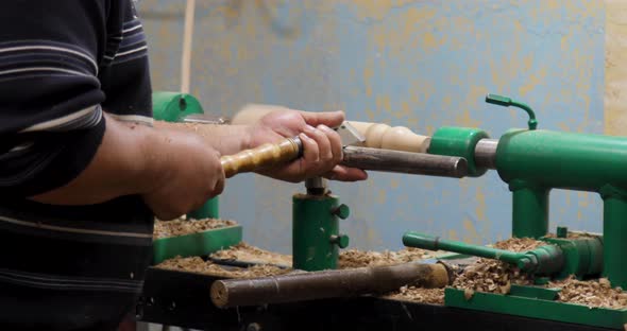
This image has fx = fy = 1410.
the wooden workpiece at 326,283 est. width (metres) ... 0.03
